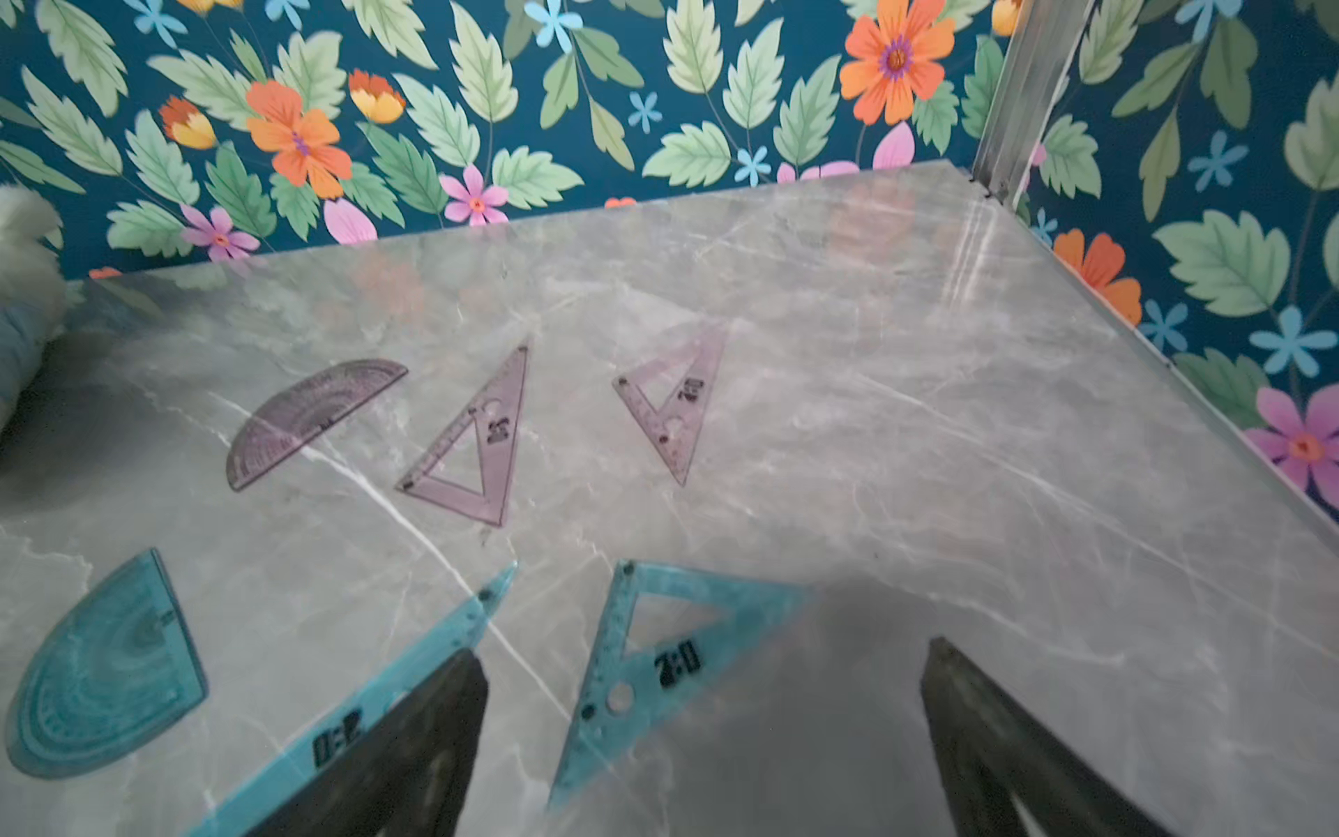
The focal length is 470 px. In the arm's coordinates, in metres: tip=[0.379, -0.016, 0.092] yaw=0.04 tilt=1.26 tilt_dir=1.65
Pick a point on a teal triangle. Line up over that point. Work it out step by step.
Teal triangle: pixel (653, 653)
Where the gripper would land: (720, 767)
Gap right in the picture ≈ -0.024 m
Gap up in the picture ≈ 0.033 m
Picture right, in the arm's axes = (cos(yaw), sin(yaw)) = (cos(0.04), sin(0.04)) = (0.999, 0.040)
Picture up, in the arm's axes = (-sin(yaw), cos(yaw)) = (-0.040, 0.999)
Move = gap right × picture right + gap up × picture up = -0.024 × (0.999, 0.040) + 0.033 × (-0.040, 0.999) = (-0.025, 0.032) m
Target = tip + move = (0.379, -0.016) + (-0.025, 0.032) = (0.354, 0.016) m
Length of the move = √((-0.025)² + 0.032²) = 0.041 m
Lined up before moving (within 0.02 m)? 0.041 ≥ 0.02, so no
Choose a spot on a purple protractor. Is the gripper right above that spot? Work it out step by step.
Purple protractor: pixel (312, 416)
Where the gripper would land: (720, 767)
Gap right in the picture ≈ -0.240 m
Gap up in the picture ≈ 0.163 m
Picture right, in the arm's axes = (cos(yaw), sin(yaw)) = (cos(0.04), sin(0.04)) = (0.999, 0.040)
Picture up, in the arm's axes = (-sin(yaw), cos(yaw)) = (-0.040, 0.999)
Move = gap right × picture right + gap up × picture up = -0.240 × (0.999, 0.040) + 0.163 × (-0.040, 0.999) = (-0.246, 0.153) m
Target = tip + move = (0.379, -0.016) + (-0.246, 0.153) = (0.133, 0.137) m
Length of the move = √((-0.246)² + 0.153²) = 0.290 m
Lined up (within 0.02 m)? 0.290 ≥ 0.02, so no
